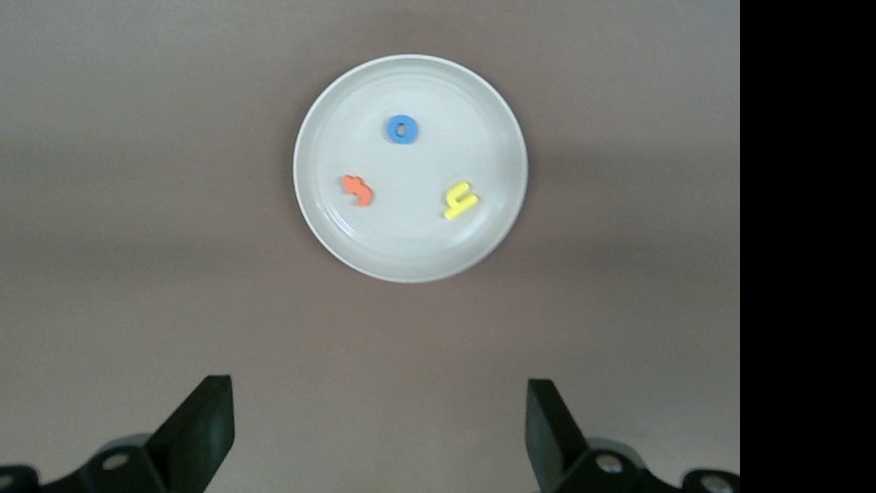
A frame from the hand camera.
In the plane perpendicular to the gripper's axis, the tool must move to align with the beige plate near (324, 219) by 6.9 cm left and 1.6 cm up.
